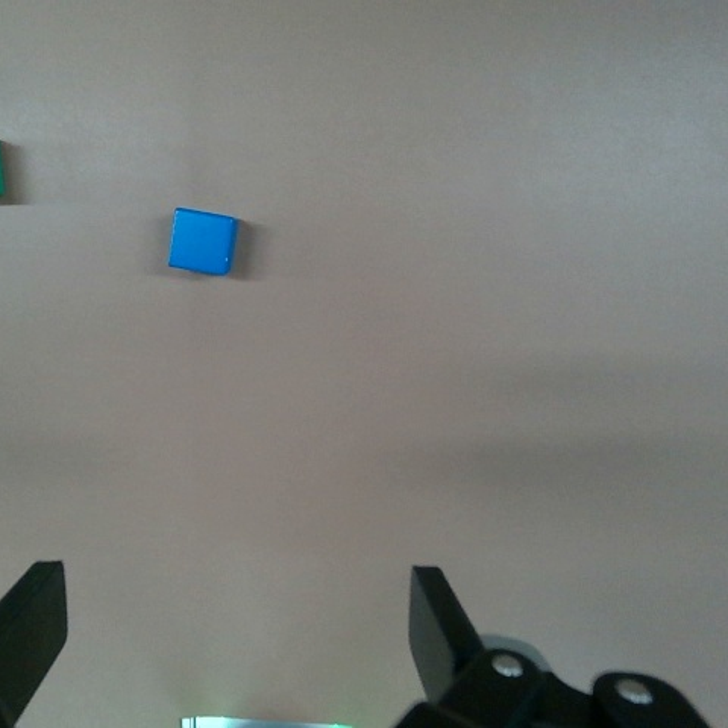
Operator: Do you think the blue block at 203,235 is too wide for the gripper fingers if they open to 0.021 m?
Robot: yes
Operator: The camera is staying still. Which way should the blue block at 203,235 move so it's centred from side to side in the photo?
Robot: right
